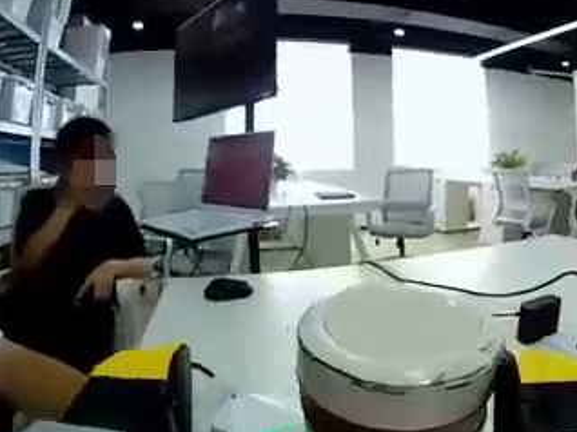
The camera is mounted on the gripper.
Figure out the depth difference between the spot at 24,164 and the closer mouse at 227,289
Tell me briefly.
The spot at 24,164 is farther by 3.7 ft.
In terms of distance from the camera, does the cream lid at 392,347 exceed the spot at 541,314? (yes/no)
no
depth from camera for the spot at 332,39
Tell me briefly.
It's 15.6 ft away.
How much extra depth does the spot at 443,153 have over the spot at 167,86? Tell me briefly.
I'd say 3.1 ft.
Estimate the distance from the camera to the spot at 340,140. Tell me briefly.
Approximately 16.1 ft.
